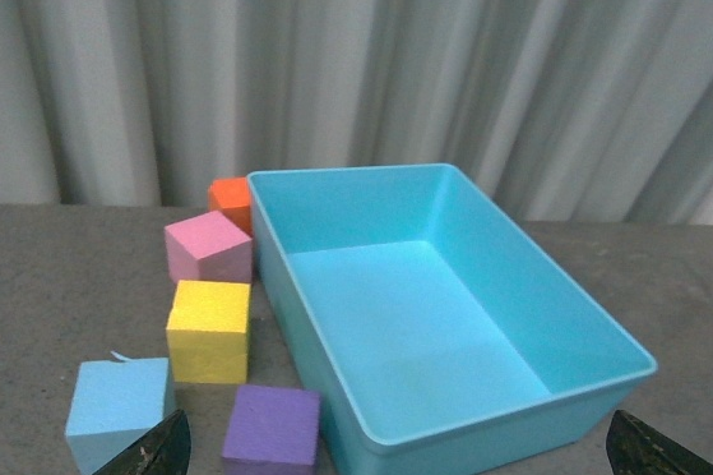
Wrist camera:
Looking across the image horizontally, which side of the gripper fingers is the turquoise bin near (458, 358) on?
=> Right
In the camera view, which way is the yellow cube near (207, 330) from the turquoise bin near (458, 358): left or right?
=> Left
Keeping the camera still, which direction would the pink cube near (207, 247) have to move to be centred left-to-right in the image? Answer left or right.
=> Right
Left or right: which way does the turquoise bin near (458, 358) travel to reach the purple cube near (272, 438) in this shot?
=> Left
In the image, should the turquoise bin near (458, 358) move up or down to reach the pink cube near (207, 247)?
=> Up
